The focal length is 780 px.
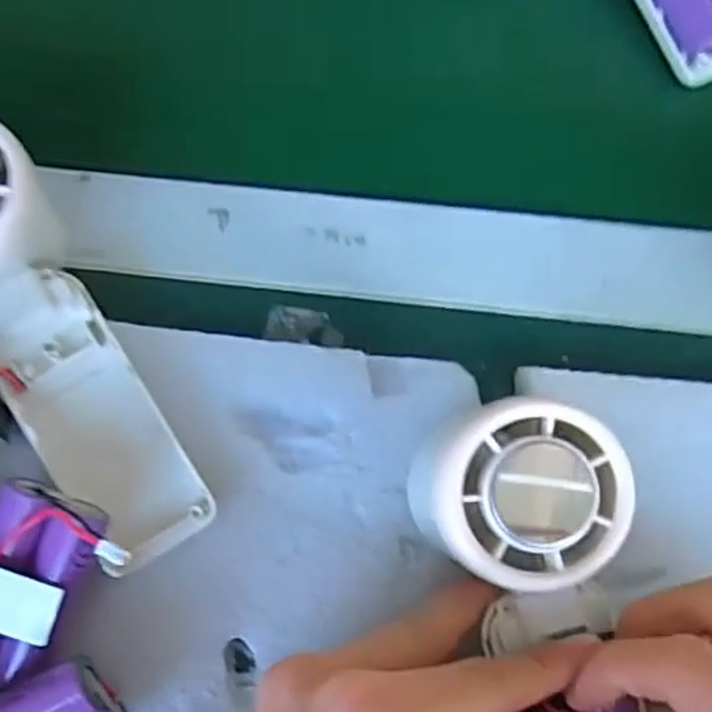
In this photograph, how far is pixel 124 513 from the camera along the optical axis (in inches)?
10.05

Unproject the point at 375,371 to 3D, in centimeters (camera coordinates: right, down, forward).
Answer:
(0.6, 0.6, 29.2)

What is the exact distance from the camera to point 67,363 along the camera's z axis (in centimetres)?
27.0

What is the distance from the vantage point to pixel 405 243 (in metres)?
0.32

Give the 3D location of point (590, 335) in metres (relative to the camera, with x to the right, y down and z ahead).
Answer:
(0.088, -0.006, 0.312)

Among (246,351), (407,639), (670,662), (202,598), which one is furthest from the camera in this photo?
(246,351)

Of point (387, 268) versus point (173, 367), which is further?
point (387, 268)

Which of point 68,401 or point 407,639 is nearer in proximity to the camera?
point 407,639

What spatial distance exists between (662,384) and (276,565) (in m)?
0.15

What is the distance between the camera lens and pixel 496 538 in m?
0.23

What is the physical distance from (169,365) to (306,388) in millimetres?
51

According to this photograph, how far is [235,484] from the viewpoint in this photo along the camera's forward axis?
27.4 centimetres

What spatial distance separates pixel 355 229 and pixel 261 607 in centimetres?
15.1

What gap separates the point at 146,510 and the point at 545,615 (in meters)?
0.13

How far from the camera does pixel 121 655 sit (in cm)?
24.9

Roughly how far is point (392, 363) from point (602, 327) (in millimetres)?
83

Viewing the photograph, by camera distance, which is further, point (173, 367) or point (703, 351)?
point (703, 351)

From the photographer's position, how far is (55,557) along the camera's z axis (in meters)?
0.23

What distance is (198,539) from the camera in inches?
10.47

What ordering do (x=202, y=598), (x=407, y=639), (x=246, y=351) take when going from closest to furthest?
(x=407, y=639), (x=202, y=598), (x=246, y=351)

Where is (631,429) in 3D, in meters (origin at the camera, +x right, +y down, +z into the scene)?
(0.097, 0.028, 0.292)

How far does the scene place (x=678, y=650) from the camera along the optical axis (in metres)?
0.21

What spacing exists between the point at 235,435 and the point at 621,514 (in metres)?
0.13
